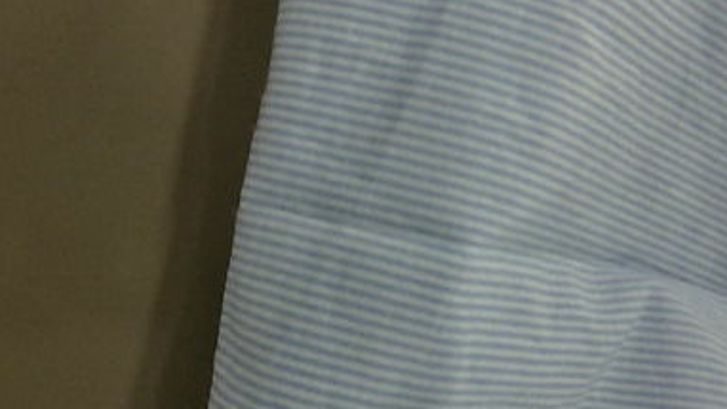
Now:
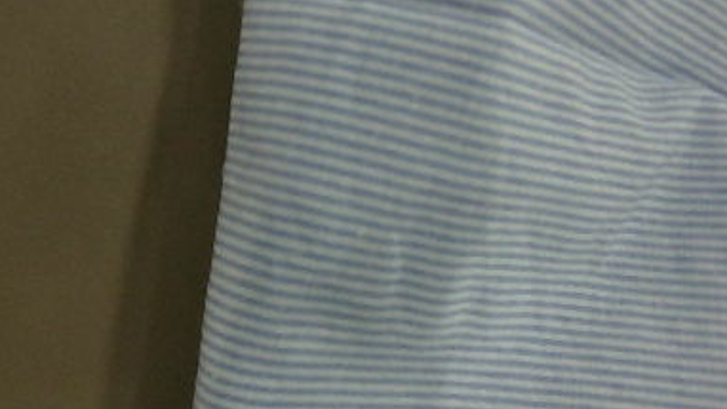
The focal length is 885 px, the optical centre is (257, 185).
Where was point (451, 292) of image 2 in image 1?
out of view
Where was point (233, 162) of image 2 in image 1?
[223, 355]
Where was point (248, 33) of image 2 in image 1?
[241, 241]
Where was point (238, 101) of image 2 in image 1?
[230, 301]
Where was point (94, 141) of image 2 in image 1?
[97, 336]
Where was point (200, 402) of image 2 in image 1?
out of view
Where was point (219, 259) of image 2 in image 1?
out of view
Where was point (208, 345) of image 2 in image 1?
out of view
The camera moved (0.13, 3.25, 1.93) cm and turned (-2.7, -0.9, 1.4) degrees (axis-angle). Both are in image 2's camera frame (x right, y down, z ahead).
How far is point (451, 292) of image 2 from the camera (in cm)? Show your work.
Match in image 1: out of view, so can't triangulate
Estimated depth ≈ 17.1 cm
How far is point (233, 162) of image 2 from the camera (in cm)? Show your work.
Match in image 1: (223, 355)
Lens distortion: small
Corrected for the turn = (223, 355) rotated by (2.7, 0.9, -1.4) degrees = (241, 313)
Disparity in y = 313 - 162 = 151 px
Pixels from centre = 313 - 185 = 128 px
Depth = (focal length × move down - pixels from centre × move ahead) / disparity = (885 × 3.25 - 128 × 1.93) / 151 = (2876.25 - 247.04) / 151 = 2629.21 / 151 = 17.4 cm
